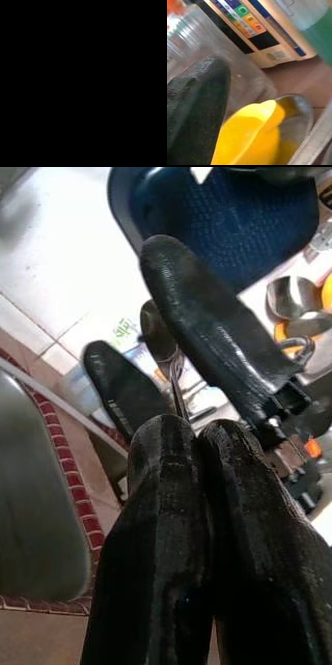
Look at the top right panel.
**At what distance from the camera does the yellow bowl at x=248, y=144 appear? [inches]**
13.0 inches

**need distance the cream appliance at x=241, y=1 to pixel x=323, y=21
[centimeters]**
13.7 centimeters

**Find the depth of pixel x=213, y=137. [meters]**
0.089 meters

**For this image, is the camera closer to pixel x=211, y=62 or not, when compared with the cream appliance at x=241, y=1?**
yes

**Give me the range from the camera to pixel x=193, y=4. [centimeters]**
44.1 centimeters

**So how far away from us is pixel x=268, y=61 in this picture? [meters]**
0.525 meters

